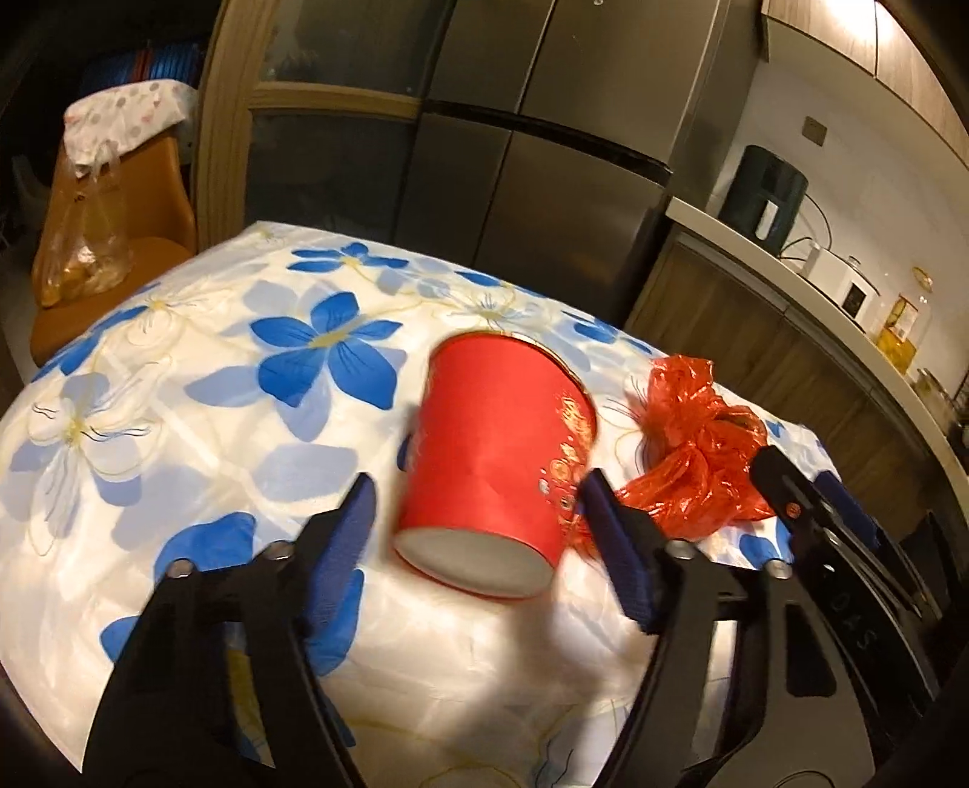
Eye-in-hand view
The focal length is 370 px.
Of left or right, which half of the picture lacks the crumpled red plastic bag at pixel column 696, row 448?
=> left
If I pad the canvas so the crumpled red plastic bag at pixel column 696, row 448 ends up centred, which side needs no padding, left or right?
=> left
